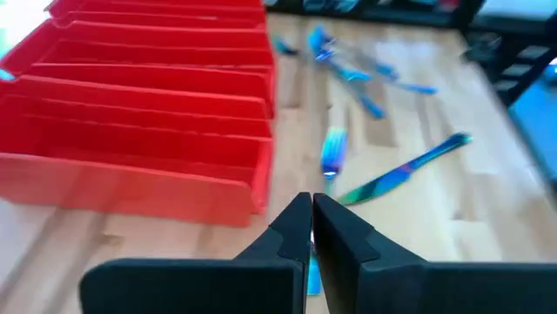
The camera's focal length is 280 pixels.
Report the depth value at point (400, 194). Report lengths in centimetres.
34.7 centimetres
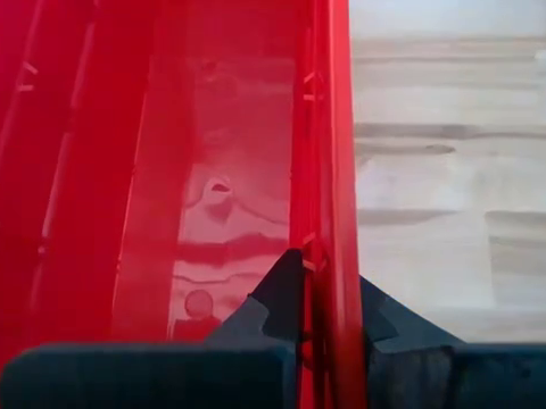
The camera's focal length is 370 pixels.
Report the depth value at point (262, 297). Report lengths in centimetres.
7.5 centimetres
